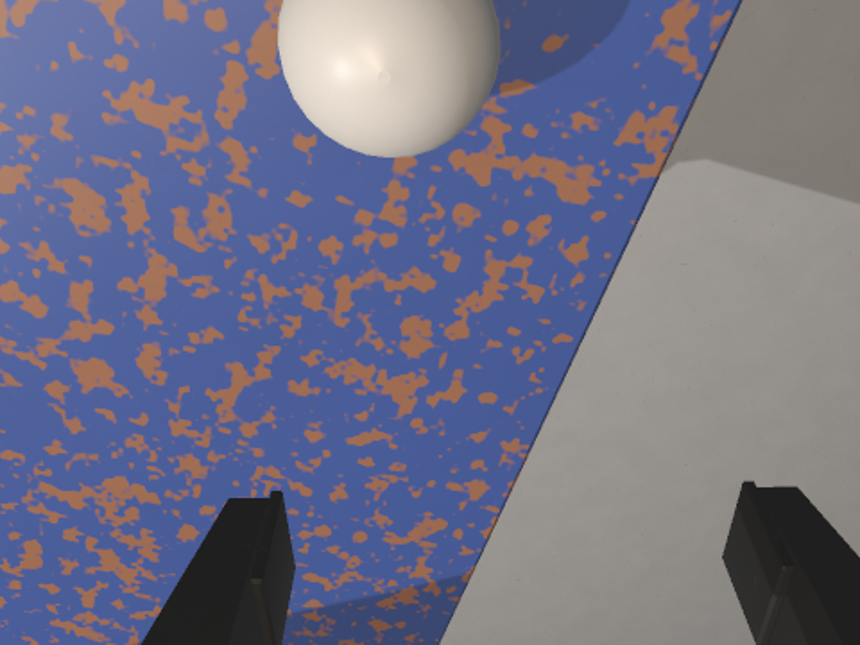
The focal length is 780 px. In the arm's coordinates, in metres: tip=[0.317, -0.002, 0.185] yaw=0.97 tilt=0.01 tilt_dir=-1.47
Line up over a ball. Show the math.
Ball: pixel (389, 68)
Where the gripper would land: (472, 139)
Offset right in the picture ≈ -0.022 m
Offset up in the picture ≈ 0.039 m
Picture right, in the arm's axes = (cos(yaw), sin(yaw)) = (cos(0.97), sin(0.97)) = (0.565, 0.825)
Picture up, in the arm's axes = (-sin(yaw), cos(yaw)) = (-0.825, 0.565)
Move = offset right × picture right + offset up × picture up = -0.022 × (0.565, 0.825) + 0.039 × (-0.825, 0.565) = (-0.045, 0.004) m
New position = tip + move = (0.317, -0.002) + (-0.045, 0.004) = (0.272, 0.002) m
Length of the move = √((-0.045)² + 0.004²) = 0.045 m
Lined up before the move (within 0.02 m)? 0.045 ≥ 0.02, so no
